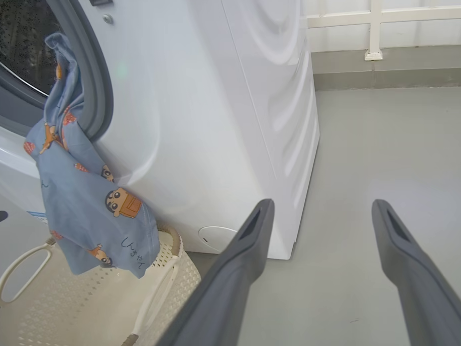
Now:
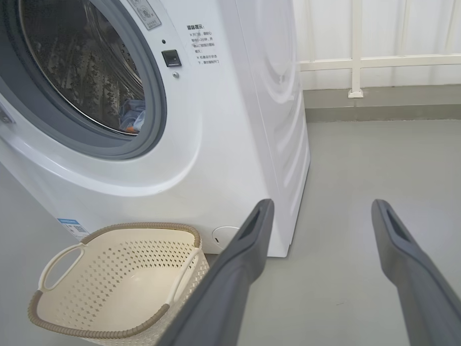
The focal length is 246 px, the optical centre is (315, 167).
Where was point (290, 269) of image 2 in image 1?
[294, 272]
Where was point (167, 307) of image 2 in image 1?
[135, 336]
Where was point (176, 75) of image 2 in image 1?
[109, 20]
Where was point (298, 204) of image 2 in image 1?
[304, 191]
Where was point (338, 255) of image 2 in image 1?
[353, 257]
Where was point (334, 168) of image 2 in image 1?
[347, 146]
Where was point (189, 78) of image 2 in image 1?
[125, 21]
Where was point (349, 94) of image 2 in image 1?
[366, 56]
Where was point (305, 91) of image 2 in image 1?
[313, 54]
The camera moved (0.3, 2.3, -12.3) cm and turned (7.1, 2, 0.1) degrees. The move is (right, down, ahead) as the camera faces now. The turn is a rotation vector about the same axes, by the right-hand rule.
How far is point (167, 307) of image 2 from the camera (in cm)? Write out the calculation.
Match in image 1: (135, 336)
Lens distortion: too large to triangulate
Depth: about 36.4 cm
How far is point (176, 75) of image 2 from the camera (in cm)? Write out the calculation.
Match in image 1: (109, 20)
Lens distortion: too large to triangulate
Depth: about 33.6 cm
